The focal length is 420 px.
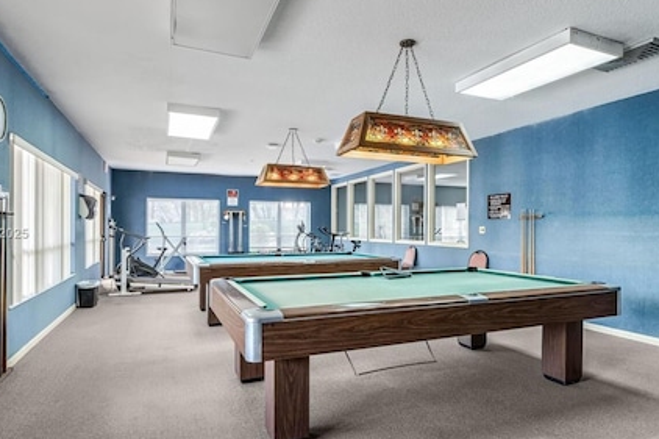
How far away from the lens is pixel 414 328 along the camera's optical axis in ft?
7.98

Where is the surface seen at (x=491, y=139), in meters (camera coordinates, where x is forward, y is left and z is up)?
(6.75, -2.57, 1.26)

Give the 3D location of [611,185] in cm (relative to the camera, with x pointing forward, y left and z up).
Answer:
(492, -328, 39)

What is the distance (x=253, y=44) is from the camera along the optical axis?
3016 mm

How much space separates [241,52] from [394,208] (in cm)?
661

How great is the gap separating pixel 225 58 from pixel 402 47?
4.87 feet

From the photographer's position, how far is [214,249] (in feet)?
39.3

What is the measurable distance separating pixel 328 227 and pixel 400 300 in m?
10.4

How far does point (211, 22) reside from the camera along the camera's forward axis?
2.76 metres

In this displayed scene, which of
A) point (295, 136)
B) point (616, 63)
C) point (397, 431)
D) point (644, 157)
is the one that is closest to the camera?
point (397, 431)

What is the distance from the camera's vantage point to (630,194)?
4.73 meters

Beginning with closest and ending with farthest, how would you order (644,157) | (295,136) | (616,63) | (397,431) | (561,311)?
1. (397,431)
2. (561,311)
3. (616,63)
4. (644,157)
5. (295,136)

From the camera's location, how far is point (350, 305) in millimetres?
2371

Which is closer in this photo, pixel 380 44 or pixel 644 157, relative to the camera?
pixel 380 44

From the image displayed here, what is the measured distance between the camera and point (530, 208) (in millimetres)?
5974

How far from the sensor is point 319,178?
5734 mm

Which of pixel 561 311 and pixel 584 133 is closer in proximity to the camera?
pixel 561 311

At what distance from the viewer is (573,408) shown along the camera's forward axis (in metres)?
2.81

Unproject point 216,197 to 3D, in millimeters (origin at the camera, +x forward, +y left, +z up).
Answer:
(11908, 3213, 598)

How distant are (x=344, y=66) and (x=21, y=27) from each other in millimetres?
2510

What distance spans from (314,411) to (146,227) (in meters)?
9.98

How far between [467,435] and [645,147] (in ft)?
12.9
